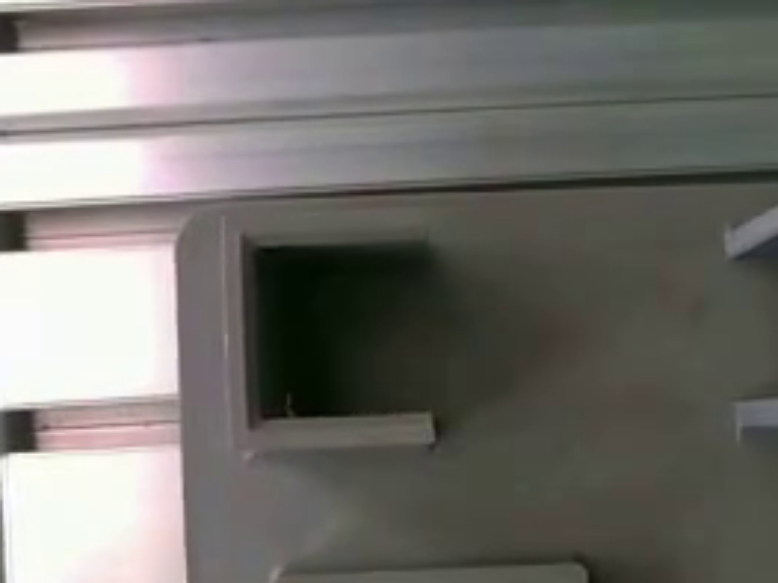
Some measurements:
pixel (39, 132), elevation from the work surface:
0.0 inches.
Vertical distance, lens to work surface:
9.2 inches.
